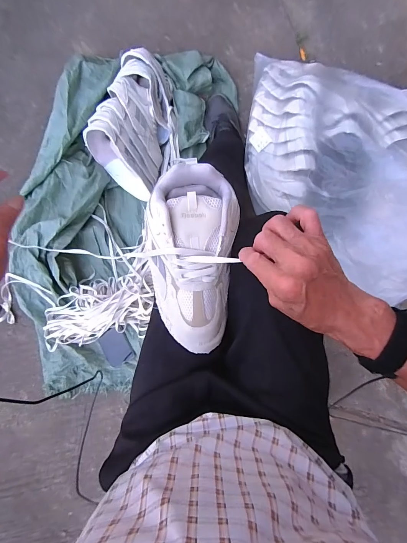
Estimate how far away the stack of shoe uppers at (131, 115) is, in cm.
76.9
